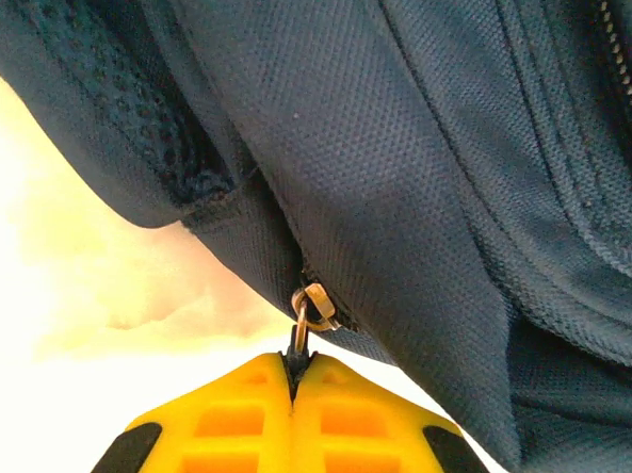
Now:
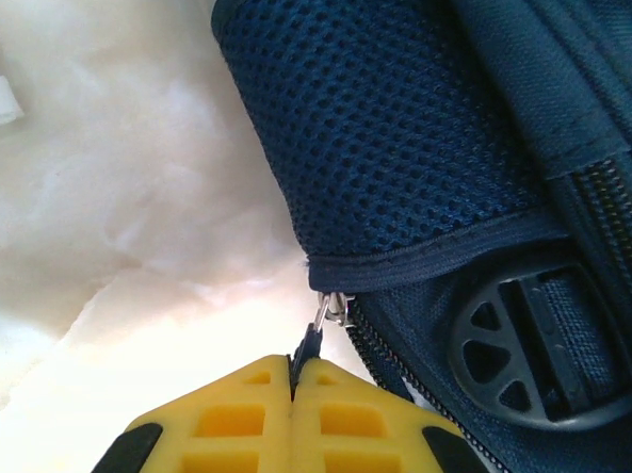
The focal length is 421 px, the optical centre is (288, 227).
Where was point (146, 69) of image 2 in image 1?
out of view
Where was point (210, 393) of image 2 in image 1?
on the gripper
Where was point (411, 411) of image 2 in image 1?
on the gripper
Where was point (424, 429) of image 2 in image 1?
on the gripper
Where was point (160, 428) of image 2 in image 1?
on the gripper
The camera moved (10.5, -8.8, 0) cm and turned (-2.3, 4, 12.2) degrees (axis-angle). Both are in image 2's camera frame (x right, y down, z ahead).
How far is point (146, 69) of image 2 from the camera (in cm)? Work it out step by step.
Match in image 1: out of view, so can't triangulate
Depth ≈ 12.4 cm
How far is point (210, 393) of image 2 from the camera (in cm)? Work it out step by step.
Match in image 1: it moves with the camera, so can't triangulate
Depth ≈ 7.3 cm
